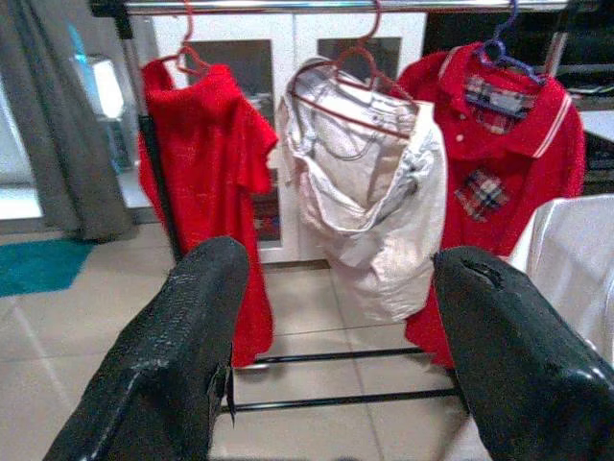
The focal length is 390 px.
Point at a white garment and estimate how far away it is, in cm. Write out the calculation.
Position in the image: (371, 186)
Edges: (346, 85), (408, 314)
Apparent size = sqrt((408 - 346)^2 + (314 - 85)^2) = 237 px
Real size ≈ 47.8 cm
Distance from the camera = focal length * real size / apparent size = 390 * 47.8 / 237 = 78.7 cm
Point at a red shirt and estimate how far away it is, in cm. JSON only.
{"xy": [216, 139], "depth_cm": 61.8}
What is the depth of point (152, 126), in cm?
66.6
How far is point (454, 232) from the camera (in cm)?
77.7
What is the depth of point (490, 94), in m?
0.675
